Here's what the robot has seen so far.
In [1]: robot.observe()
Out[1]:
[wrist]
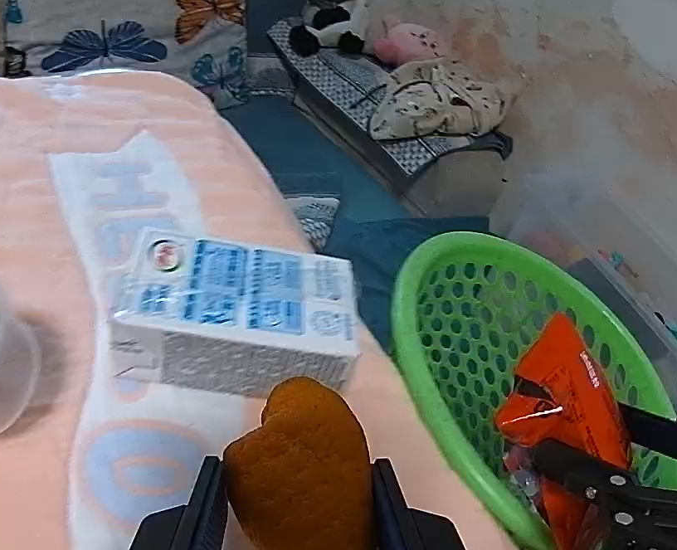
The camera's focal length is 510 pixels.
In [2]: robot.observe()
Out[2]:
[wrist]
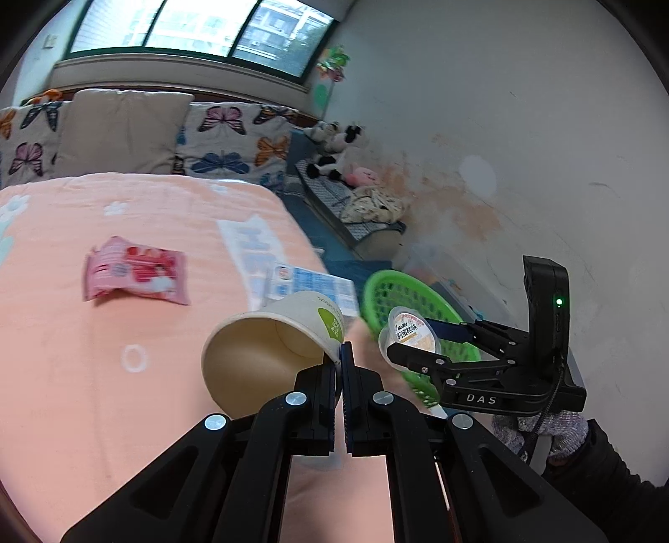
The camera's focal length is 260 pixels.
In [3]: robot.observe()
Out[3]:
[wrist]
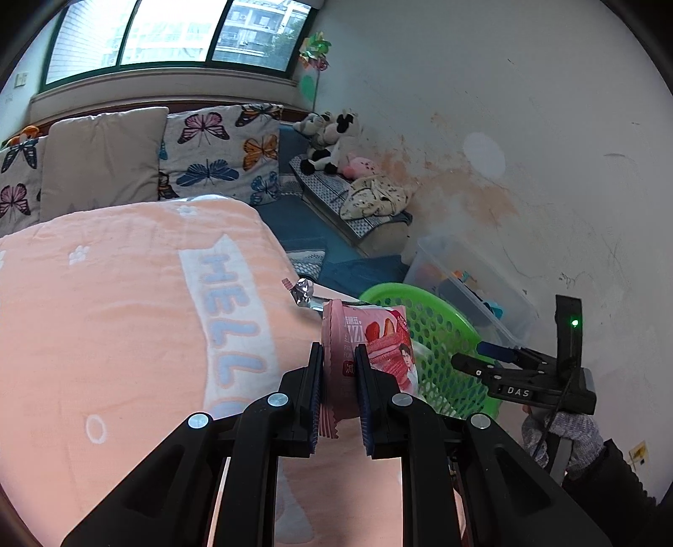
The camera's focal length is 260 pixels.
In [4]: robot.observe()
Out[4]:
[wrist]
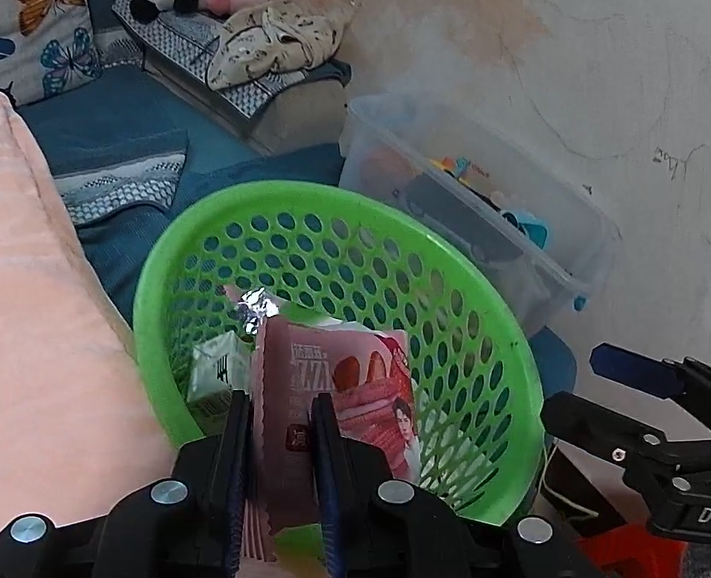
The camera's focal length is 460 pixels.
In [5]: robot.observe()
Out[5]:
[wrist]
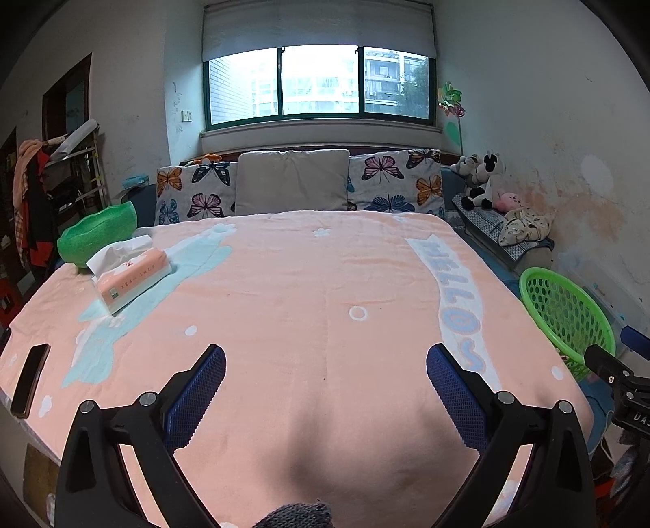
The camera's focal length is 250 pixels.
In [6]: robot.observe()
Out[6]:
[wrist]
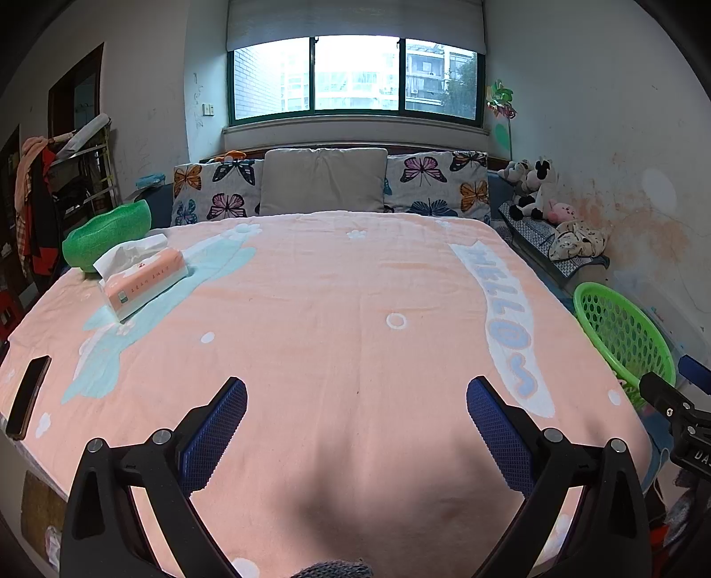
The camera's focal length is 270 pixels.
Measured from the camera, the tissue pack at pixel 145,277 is 34 cm away.
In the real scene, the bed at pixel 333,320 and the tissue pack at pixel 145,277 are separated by 31 cm, point to point.
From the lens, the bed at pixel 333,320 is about 32 cm away.
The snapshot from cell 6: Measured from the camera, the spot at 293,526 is 14 cm away.
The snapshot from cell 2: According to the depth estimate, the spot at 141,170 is 73 cm from the camera.
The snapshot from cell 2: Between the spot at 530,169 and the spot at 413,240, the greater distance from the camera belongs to the spot at 413,240.
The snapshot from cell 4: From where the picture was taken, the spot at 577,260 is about 75 cm away.
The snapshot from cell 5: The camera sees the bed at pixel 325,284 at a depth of 38 cm.
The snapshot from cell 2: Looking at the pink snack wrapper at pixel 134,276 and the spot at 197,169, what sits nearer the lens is the pink snack wrapper at pixel 134,276.
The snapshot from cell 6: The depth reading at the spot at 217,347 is 28 cm.
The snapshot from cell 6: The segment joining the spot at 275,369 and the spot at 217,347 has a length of 8 cm.
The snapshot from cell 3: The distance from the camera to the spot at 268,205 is 116 cm.
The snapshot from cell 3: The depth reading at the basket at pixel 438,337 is 45 cm.
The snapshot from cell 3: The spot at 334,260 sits 97 cm from the camera.
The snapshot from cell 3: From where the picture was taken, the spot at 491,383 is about 19 cm away.
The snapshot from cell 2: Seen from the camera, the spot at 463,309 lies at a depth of 68 cm.
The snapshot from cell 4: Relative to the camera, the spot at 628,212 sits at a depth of 73 cm.
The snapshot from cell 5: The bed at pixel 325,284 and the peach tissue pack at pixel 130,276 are 34 cm apart.
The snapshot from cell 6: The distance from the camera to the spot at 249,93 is 158 cm.
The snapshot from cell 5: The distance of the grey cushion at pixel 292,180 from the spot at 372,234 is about 79 cm.
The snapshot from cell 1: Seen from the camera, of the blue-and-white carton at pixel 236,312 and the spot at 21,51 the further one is the spot at 21,51.
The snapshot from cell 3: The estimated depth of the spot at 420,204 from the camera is 104 cm.
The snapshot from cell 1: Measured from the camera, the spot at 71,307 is 23 cm away.
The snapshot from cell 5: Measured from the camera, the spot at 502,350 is 25 cm away.
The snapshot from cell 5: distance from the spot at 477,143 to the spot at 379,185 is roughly 85 cm
